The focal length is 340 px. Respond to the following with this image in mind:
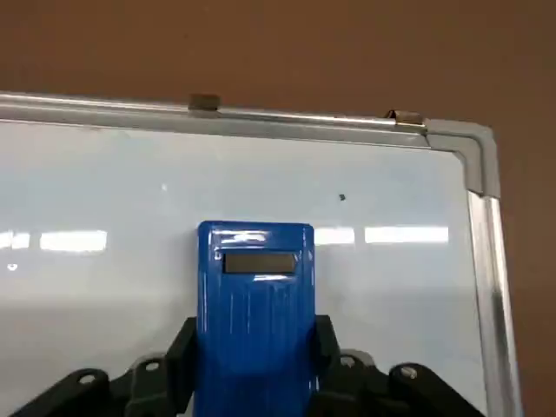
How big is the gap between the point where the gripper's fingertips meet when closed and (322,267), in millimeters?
46

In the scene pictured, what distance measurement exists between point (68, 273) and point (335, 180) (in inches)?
5.69

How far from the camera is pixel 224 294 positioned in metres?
0.13

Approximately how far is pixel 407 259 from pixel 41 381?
189 millimetres

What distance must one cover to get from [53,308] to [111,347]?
33 mm

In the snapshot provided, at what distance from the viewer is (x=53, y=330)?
0.16 metres

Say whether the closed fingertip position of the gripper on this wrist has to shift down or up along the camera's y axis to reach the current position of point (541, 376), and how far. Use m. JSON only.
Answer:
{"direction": "down", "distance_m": 0.040}

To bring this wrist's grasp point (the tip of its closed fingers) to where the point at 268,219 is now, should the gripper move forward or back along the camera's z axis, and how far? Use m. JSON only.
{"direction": "forward", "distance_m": 0.024}

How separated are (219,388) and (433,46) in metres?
0.24

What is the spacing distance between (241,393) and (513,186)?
203mm

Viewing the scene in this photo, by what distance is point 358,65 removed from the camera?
21.6cm

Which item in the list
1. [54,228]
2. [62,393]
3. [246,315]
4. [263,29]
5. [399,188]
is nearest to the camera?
[62,393]

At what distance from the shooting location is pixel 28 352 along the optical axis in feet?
0.51

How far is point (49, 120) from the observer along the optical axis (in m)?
0.18

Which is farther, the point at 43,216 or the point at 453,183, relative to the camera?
the point at 453,183

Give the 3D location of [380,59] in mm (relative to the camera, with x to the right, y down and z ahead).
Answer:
(66, -99, 219)

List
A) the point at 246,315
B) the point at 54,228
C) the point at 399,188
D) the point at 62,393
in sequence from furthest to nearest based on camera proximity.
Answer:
the point at 399,188 > the point at 54,228 > the point at 246,315 > the point at 62,393

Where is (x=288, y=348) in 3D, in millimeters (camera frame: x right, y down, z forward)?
(4, 56, 136)

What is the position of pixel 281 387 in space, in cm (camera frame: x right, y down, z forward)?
(0.1, 7.1, 13.4)

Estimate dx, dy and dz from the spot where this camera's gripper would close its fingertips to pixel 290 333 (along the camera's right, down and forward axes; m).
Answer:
(0.013, -0.005, -0.019)

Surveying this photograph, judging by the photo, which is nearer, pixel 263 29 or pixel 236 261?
pixel 236 261

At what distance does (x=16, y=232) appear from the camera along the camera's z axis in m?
0.16

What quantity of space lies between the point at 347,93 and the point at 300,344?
152mm

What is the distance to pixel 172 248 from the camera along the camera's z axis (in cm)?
17.1

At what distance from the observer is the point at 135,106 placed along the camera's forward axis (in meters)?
0.18

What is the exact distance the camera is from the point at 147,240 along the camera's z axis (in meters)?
0.17
